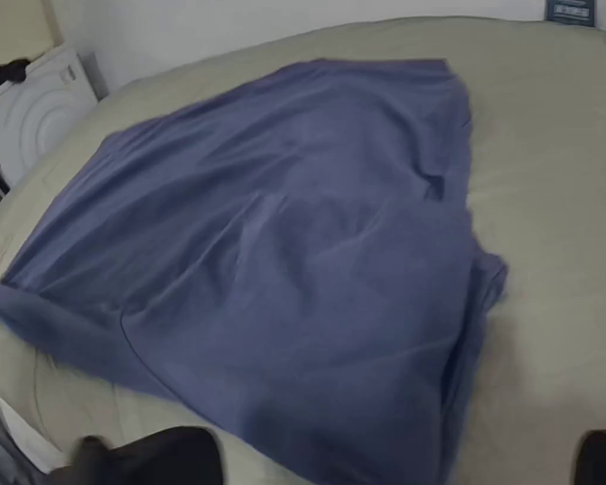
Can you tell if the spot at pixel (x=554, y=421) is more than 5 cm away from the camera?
Yes.

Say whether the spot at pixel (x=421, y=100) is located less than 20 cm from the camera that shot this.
No.

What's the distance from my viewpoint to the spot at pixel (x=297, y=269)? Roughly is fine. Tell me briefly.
The spot at pixel (x=297, y=269) sits 20 cm from the camera.

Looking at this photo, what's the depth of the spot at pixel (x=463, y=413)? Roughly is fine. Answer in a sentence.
The estimated depth of the spot at pixel (x=463, y=413) from the camera is 12 cm.

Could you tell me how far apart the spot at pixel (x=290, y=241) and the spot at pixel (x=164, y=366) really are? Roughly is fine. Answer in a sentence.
As the crow flies, the spot at pixel (x=290, y=241) to the spot at pixel (x=164, y=366) is 11 cm.

